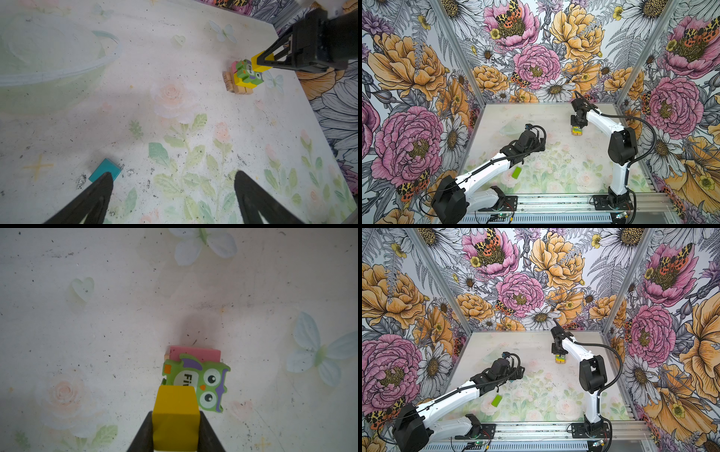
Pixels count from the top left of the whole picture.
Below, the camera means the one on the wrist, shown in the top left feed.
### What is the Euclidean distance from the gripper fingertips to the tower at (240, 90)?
0.31m

